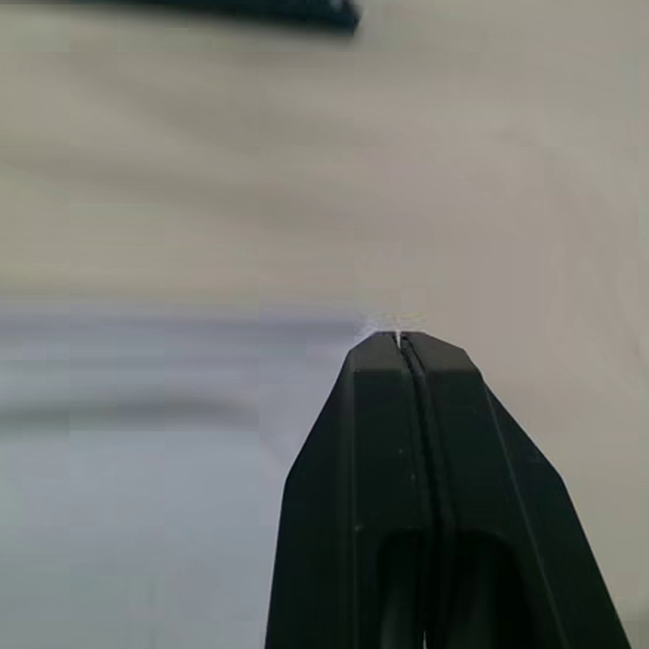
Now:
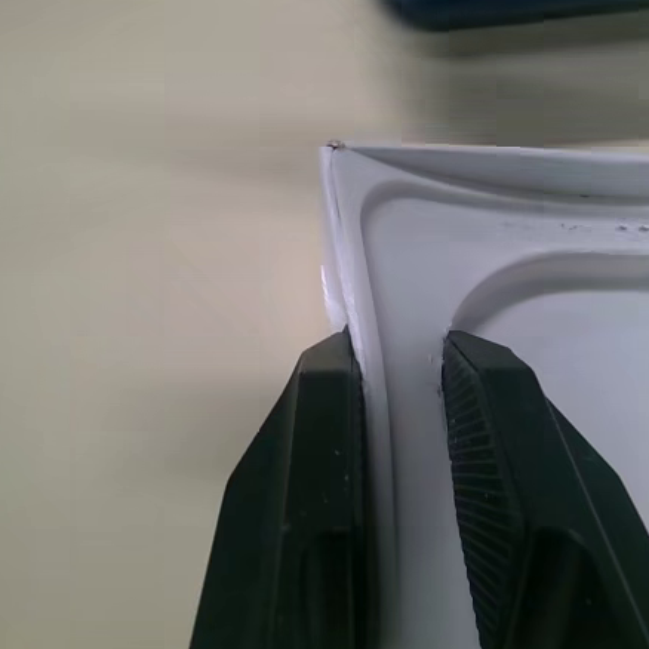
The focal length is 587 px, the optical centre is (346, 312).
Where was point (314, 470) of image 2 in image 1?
on the gripper
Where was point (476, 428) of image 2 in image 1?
on the gripper
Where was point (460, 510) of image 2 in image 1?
on the gripper
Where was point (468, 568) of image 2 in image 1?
on the gripper
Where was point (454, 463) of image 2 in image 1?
on the gripper
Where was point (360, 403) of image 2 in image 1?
on the gripper
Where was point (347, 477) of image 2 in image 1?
on the gripper
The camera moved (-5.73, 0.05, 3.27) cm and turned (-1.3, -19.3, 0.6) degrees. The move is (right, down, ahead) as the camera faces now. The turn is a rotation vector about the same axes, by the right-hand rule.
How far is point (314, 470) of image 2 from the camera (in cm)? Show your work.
In image 1: it moves with the camera, so can't triangulate
Depth: about 6.4 cm
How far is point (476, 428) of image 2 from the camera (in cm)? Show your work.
In image 1: it moves with the camera, so can't triangulate
Depth: about 7.1 cm
